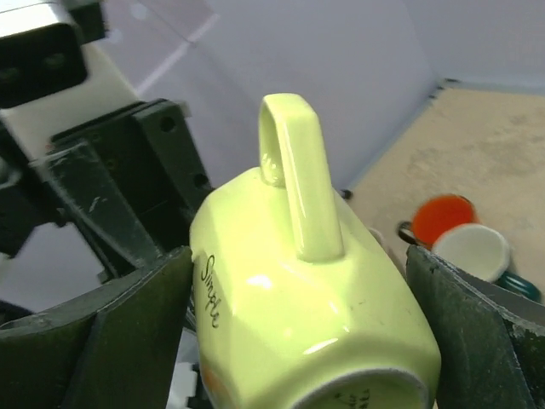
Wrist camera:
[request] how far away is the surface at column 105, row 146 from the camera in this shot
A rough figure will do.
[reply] about 181 mm
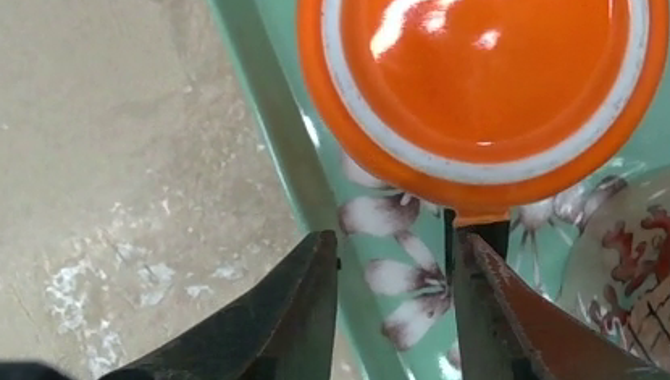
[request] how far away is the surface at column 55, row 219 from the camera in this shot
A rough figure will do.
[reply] about 257 mm
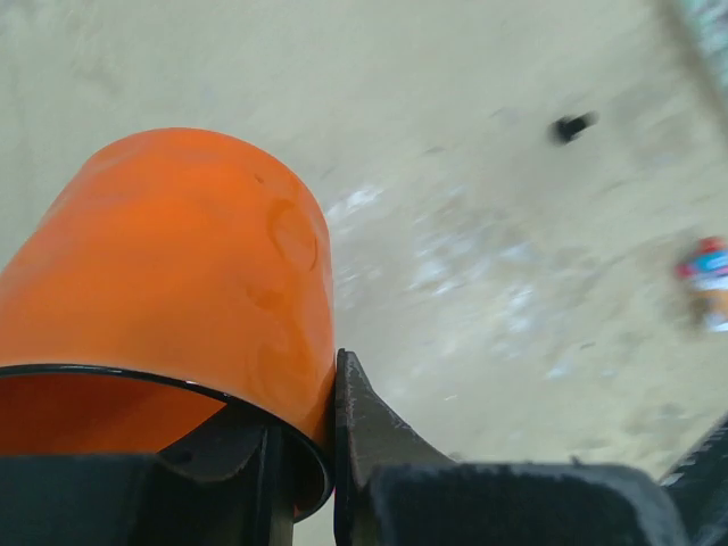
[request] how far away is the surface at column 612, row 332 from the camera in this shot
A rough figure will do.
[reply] about 418 mm
